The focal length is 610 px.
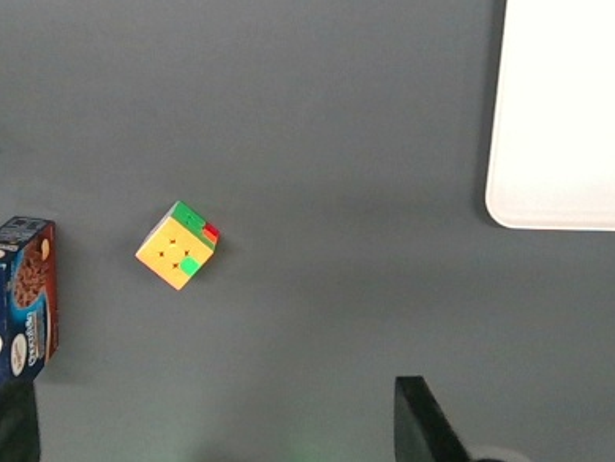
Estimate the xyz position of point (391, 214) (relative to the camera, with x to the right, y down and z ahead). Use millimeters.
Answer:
(85, -18, 639)

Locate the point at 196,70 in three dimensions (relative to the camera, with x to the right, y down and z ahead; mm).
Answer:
(-107, -155, 577)

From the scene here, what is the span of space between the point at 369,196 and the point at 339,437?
290 mm

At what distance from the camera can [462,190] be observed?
2.081 feet

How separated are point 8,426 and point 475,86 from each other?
54.9cm

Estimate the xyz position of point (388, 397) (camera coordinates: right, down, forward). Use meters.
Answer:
(0.089, 0.186, 0.715)

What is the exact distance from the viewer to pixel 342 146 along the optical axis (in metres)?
0.611

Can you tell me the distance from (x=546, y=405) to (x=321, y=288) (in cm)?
29.0

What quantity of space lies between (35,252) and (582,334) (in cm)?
57.7

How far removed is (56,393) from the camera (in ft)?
2.261

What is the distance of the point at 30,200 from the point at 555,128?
1.749ft

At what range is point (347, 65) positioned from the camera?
583mm

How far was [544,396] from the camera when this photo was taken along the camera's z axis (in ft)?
2.363

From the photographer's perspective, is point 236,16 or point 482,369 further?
point 482,369

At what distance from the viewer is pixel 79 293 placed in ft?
2.133

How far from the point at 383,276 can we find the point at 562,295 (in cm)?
19.0

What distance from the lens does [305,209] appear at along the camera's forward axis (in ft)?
2.075

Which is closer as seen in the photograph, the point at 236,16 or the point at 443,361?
the point at 236,16

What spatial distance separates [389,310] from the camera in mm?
678

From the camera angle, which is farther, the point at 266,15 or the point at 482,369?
the point at 482,369

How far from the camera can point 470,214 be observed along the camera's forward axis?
64.4 cm
